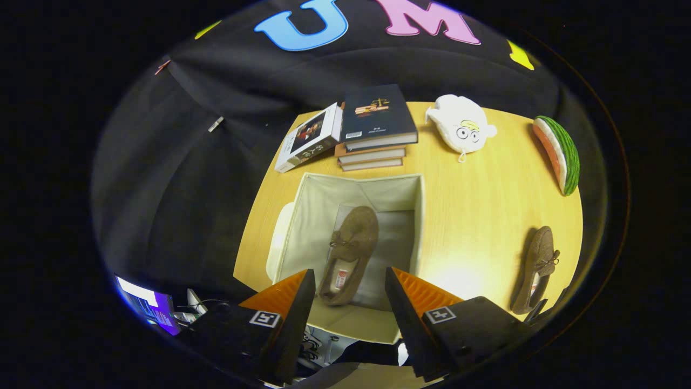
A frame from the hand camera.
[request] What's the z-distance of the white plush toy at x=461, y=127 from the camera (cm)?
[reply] approximately 32.4 centimeters
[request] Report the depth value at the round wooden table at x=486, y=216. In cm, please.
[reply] approximately 31.0 centimeters
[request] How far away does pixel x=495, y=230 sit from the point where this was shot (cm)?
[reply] approximately 28.8 centimeters
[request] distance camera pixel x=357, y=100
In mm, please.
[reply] approximately 426 millimeters
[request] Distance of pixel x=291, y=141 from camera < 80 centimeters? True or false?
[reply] true
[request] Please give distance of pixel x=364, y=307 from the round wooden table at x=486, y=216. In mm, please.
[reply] approximately 353 millimeters
